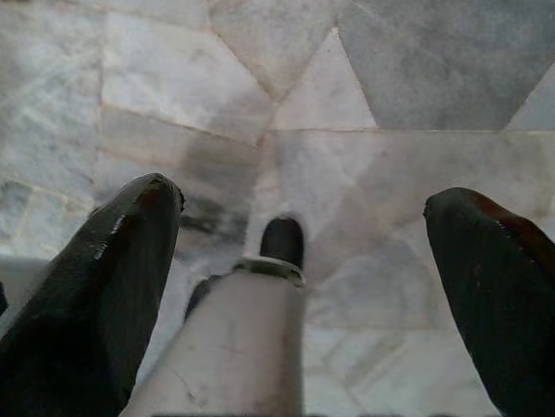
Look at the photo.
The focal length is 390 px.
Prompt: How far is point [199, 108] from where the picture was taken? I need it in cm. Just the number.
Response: 63.8

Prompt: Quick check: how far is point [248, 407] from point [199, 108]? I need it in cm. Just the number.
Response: 56.1

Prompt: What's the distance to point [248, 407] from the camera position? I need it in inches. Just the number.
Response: 5.6

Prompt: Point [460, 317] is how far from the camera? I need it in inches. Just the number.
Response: 3.5

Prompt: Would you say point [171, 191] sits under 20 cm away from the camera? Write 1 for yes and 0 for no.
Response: 1

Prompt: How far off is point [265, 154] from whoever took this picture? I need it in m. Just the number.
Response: 0.634

